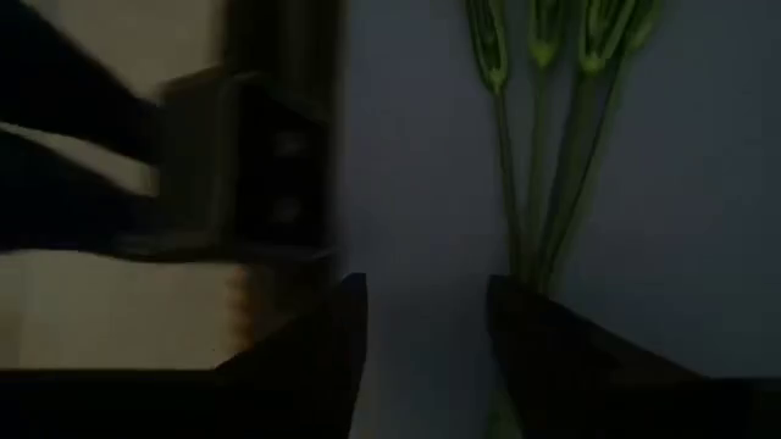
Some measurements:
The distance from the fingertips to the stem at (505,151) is 4.4 cm.
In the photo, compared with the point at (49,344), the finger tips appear higher.
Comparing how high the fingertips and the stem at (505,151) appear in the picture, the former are lower.
